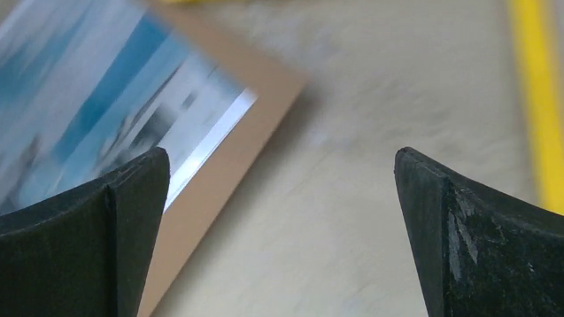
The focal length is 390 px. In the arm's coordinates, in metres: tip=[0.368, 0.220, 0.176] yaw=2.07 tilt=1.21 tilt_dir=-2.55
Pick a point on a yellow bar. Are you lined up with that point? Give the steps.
Yellow bar: at (548, 127)
Where the gripper would land if it went straight down: (333, 196)
Error right in the image ≈ 0.157 m
Error up in the image ≈ 0.043 m
Image right, in the arm's axes = (cos(yaw), sin(yaw)) = (cos(2.07), sin(2.07)) = (-0.479, 0.878)
Image up, in the arm's axes = (-sin(yaw), cos(yaw)) = (-0.878, -0.479)
Move = error right · image right + error up · image up = 0.157 · (-0.479, 0.878) + 0.043 · (-0.878, -0.479) = (-0.113, 0.117) m
New position = tip + move = (0.368, 0.220) + (-0.113, 0.117) = (0.255, 0.337) m
Length of the move = √((-0.113)² + 0.117²) = 0.163 m
Lined up (within 0.02 m)? 0.163 ≥ 0.02, so no
